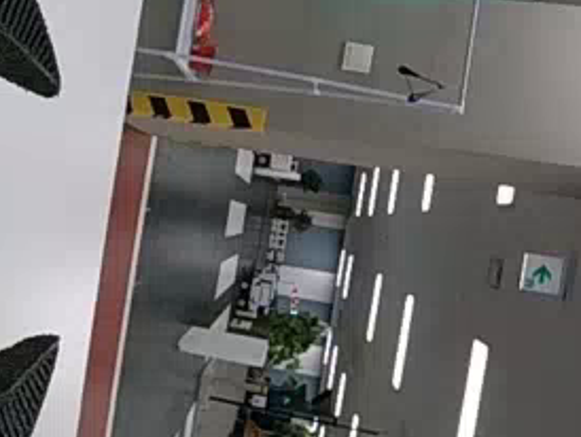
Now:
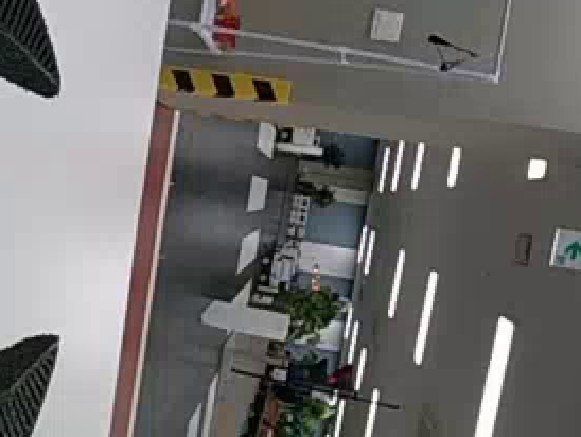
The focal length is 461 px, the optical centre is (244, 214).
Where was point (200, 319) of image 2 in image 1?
[177, 345]
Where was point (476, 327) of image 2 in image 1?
[452, 351]
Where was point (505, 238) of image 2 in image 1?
[478, 262]
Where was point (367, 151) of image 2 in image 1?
[344, 176]
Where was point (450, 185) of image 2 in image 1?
[424, 210]
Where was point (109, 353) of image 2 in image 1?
[71, 384]
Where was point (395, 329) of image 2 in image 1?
[374, 354]
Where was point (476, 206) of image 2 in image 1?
[449, 231]
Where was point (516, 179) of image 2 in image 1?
[486, 204]
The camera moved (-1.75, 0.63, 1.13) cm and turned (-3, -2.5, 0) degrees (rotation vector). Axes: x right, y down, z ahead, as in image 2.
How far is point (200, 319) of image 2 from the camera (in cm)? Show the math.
Same point in image 1: (177, 345)
Lens distortion: small
Corrected for the turn = (177, 345) rotated by (3, 2.5, 0) degrees = (198, 319)
Parallax in x = 198 − 200 = -2 px, too small to triangulate
Depth by eye ≈ 483.5 cm
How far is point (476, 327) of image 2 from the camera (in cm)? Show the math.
Same point in image 1: (452, 351)
Lens distortion: small
Corrected for the turn = (452, 351) rotated by (3, 2.5, 0) degrees = (474, 328)
Parallax in x = 474 − 476 = -2 px, too small to triangulate
Depth by eye ≈ 440.4 cm
